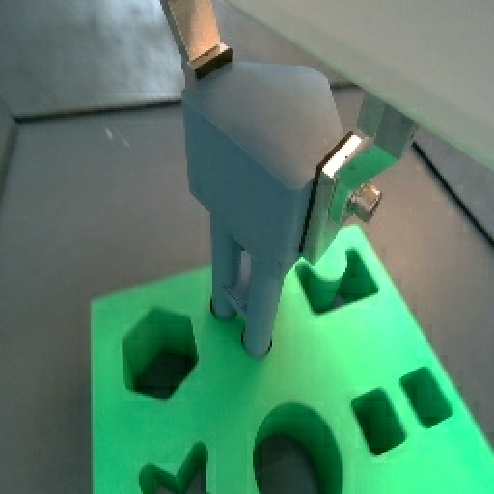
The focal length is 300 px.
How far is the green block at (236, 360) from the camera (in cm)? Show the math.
Actual size ~ 23.4 cm
Edge pixels: (93, 360), (437, 360)
Size in the image = 437 - 93 = 344 px
Distance from the camera = focal length * actual size / size in the image = 300 * 23.4 / 344 = 20.4 cm
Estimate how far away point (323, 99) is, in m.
0.133
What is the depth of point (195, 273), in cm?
23.6
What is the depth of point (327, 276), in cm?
24.3
